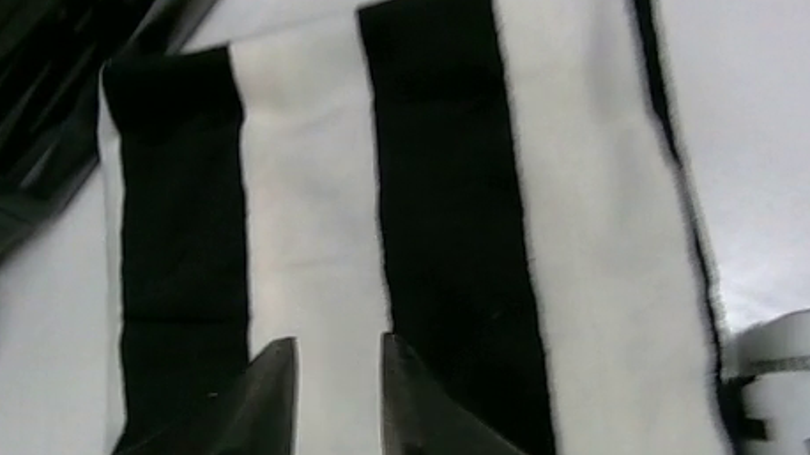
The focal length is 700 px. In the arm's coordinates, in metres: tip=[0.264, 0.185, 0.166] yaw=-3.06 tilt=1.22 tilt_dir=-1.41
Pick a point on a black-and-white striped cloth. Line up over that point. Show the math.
Black-and-white striped cloth: at (430, 170)
Spot straight below the gripper: (415, 417)
Error right in the picture ≈ 0.010 m
Error up in the picture ≈ 0.097 m
Picture right, in the arm's axes = (cos(yaw), sin(yaw)) = (cos(-3.06), sin(-3.06)) = (-0.997, -0.082)
Picture up, in the arm's axes = (-sin(yaw), cos(yaw)) = (0.082, -0.997)
Move = error right × picture right + error up × picture up = 0.010 × (-0.997, -0.082) + 0.097 × (0.082, -0.997) = (-0.002, -0.098) m
Target = tip + move = (0.264, 0.185) + (-0.002, -0.098) = (0.262, 0.087) m
Length of the move = √((-0.002)² + (-0.098)²) = 0.098 m
Lined up to begin with (within 0.02 m)? 0.098 ≥ 0.02, so no
